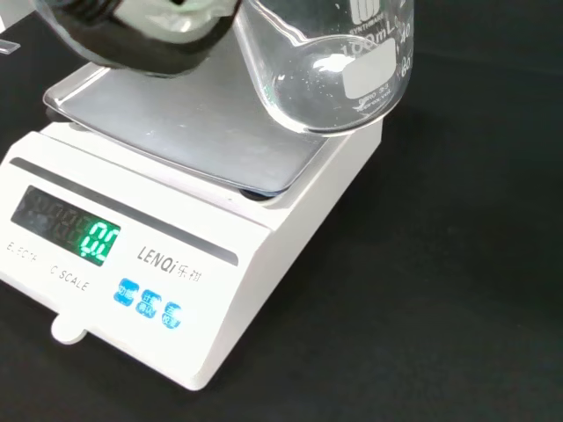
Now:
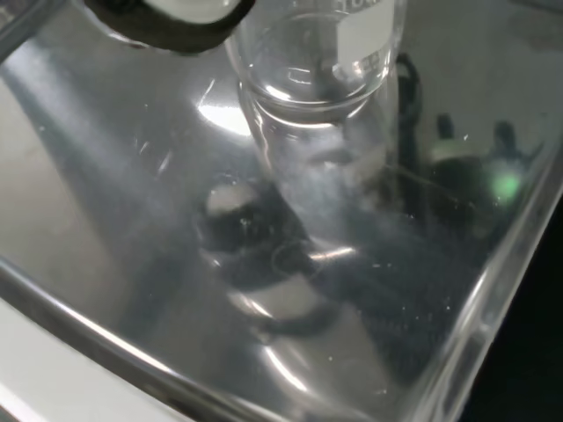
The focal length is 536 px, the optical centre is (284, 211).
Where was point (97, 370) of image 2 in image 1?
[163, 187]
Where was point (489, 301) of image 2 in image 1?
[323, 153]
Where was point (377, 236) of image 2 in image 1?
[283, 135]
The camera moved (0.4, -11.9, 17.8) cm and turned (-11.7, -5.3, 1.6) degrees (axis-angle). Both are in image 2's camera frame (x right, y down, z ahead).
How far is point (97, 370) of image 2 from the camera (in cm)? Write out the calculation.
Same point in image 1: (163, 187)
Lens distortion: small
Without the rotation = (163, 187) rotated by (11.7, 5.3, -1.6) degrees = (209, 79)
Parallax in y = 79 - 370 = -291 px
Pixels from centre = 79 - 211 = -132 px
Depth = (focal length * move down - pixels from centre * move ahead) / parallax = (536 * (-11.9) - (-132) * 17.8) / (-291) = (-6378.4 - (-2349.6)) / (-291) = -4028.8 / (-291) = 13.8 cm
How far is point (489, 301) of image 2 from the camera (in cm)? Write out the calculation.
Same point in image 1: (323, 153)
Lens distortion: small
Without the rotation = (323, 153) rotated by (11.7, 5.3, -1.6) degrees = (373, 35)
Parallax in y = 35 - 301 = -266 px
Pixels from centre = 35 - 211 = -176 px
Depth = (focal length * move down - pixels from centre * move ahead) / parallax = (536 * (-11.9) - (-176) * 17.8) / (-266) = (-6378.4 - (-3132.8)) / (-266) = -3245.6 / (-266) = 12.2 cm
